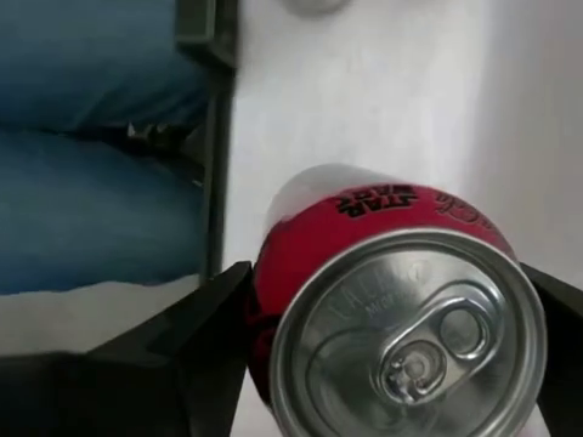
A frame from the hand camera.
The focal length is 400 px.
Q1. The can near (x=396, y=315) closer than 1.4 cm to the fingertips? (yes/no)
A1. no

